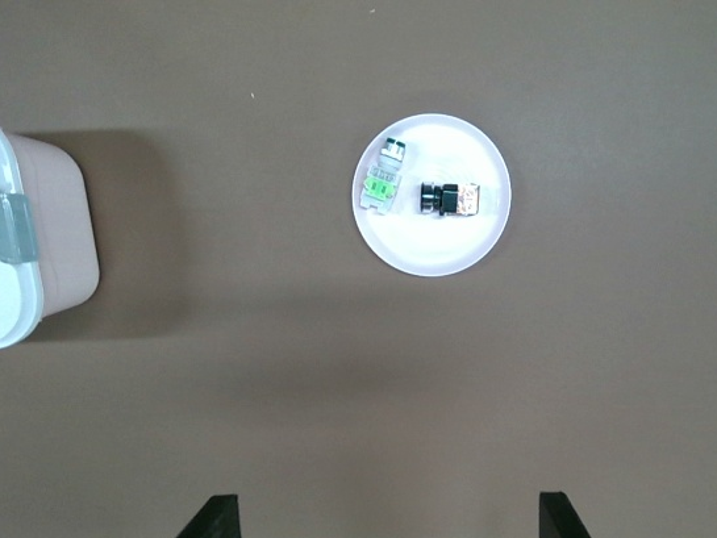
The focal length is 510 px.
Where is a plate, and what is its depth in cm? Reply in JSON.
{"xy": [433, 250], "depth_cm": 61.2}
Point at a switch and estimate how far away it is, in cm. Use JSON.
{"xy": [450, 199], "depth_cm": 58.6}
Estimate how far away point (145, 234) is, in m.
0.631
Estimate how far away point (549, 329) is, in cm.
62.9
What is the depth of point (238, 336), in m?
0.652
